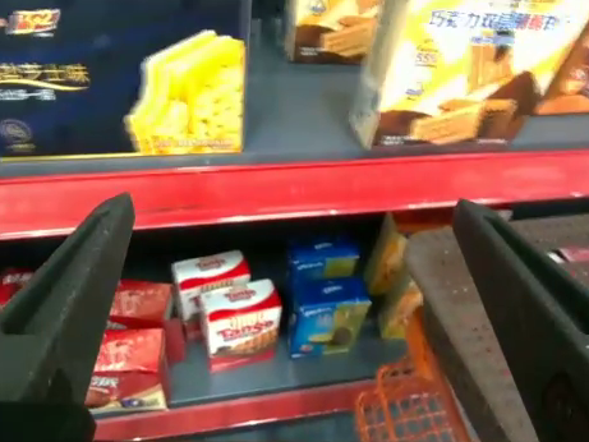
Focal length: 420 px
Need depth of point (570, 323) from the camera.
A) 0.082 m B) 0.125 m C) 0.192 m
A
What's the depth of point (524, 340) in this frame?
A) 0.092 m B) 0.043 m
A
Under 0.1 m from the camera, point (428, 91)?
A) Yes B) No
B
